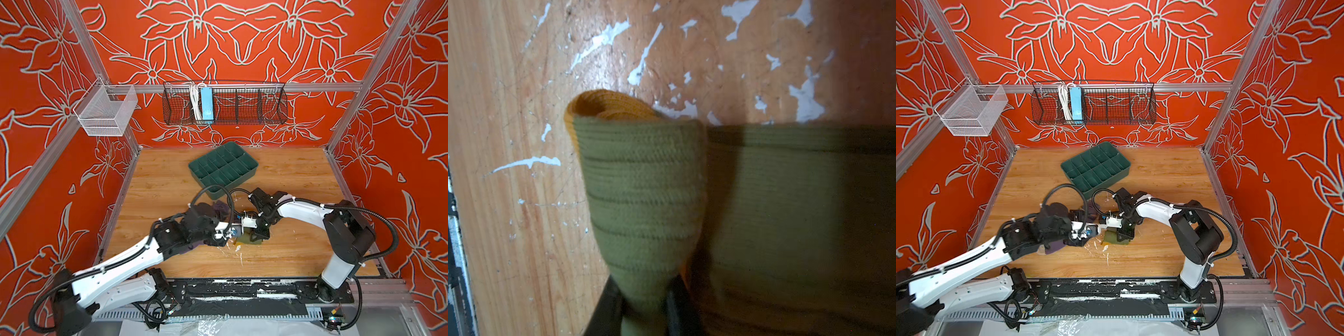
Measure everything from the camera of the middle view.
> Q: lateral offset of the olive green sock near [813, 215] from the end effector's fingertips. In m, please. Digits only. Positive means right.
0.069
> What is the up/down distance the TCP must travel in the tool frame to align with the olive green sock near [813, 215], in m? Digits only. Count down as positive.
-0.024
